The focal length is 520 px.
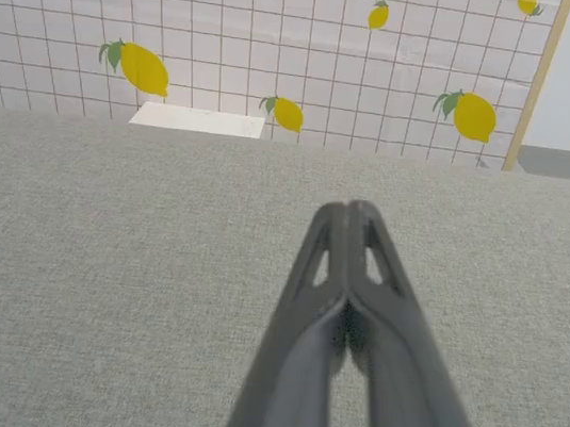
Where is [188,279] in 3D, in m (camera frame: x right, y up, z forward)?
(-0.052, -0.035, 0.290)

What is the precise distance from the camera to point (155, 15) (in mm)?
877

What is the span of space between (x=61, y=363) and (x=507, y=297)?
23.4cm

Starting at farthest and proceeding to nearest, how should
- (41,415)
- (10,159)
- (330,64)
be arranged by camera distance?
(330,64)
(10,159)
(41,415)

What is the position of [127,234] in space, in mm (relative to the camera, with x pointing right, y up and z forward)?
(-93, -12, 319)

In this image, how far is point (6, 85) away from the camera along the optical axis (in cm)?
98.3

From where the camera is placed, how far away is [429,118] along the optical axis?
0.933 metres

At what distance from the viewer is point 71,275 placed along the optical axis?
28.6 centimetres

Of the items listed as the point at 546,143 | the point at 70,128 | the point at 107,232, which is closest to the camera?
the point at 107,232

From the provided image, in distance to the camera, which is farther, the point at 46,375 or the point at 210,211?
the point at 210,211

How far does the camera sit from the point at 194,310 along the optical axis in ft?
0.895

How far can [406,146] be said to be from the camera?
3.134 feet

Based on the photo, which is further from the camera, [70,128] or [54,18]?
[54,18]

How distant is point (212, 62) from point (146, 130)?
0.519m

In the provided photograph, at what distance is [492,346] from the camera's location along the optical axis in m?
0.267

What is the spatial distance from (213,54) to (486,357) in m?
0.768

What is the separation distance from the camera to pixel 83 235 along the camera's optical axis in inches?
12.38

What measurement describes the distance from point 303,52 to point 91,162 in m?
0.581

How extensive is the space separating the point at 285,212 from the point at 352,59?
0.606 meters

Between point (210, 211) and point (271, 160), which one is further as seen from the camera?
point (271, 160)

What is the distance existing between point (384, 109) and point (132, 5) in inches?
18.25

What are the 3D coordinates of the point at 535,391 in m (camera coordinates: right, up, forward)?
(0.120, -0.086, 0.247)

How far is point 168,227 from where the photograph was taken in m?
0.327
